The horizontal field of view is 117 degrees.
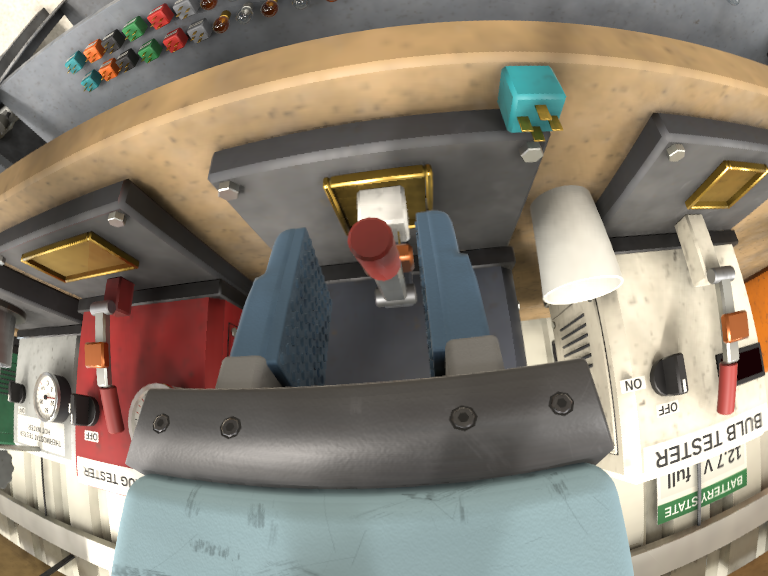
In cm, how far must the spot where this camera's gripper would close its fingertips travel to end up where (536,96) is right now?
11.4

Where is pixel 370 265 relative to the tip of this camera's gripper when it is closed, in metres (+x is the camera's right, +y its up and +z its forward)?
(0.000, 0.000, 0.020)

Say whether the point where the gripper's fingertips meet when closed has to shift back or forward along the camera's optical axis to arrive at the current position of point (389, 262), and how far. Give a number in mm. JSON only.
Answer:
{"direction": "forward", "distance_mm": 25}

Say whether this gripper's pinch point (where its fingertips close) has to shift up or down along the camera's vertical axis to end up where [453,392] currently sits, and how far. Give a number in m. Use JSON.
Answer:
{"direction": "down", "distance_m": 0.028}

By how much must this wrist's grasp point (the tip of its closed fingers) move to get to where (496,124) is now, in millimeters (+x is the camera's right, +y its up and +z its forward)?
(66, 79, 53)

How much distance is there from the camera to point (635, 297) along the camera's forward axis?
0.932 ft

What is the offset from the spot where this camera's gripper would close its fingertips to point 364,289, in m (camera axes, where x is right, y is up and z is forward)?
(-0.011, -0.010, 0.187)

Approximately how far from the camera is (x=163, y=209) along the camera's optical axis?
255 mm

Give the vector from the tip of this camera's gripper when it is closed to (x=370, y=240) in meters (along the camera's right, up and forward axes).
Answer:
(0.000, 0.009, 0.012)

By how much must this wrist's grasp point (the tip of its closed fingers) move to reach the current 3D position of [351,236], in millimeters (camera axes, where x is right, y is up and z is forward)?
(-8, 11, 13)

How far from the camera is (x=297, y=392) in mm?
69

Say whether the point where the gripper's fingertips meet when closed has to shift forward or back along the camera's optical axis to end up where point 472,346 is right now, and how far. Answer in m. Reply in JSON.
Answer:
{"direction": "back", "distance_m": 0.054}

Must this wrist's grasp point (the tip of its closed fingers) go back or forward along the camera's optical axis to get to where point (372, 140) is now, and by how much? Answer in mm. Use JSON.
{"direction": "forward", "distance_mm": 58}

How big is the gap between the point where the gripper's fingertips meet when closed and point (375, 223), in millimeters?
20

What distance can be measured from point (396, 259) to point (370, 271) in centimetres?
1.3

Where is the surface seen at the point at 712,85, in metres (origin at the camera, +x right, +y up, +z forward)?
(0.207, 0.128, 0.148)

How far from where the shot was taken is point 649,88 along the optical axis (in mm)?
164

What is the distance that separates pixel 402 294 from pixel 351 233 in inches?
4.05

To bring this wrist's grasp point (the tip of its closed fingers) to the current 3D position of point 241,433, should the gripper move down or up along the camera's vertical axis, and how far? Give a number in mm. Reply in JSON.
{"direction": "down", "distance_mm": 36}
